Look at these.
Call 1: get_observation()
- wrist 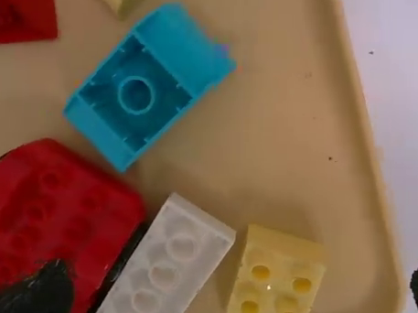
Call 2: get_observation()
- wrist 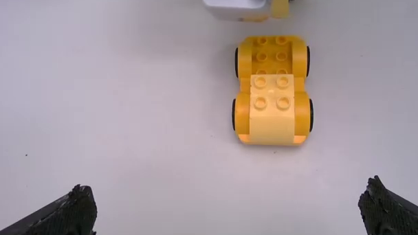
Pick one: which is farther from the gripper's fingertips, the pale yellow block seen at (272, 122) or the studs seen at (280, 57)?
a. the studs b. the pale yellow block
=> a.
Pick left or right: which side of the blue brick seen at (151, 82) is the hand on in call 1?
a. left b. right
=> b.
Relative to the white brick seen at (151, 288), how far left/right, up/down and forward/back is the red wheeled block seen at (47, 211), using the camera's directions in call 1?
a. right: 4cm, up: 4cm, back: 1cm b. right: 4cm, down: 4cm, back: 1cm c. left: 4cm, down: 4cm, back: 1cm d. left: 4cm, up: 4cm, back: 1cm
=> d.
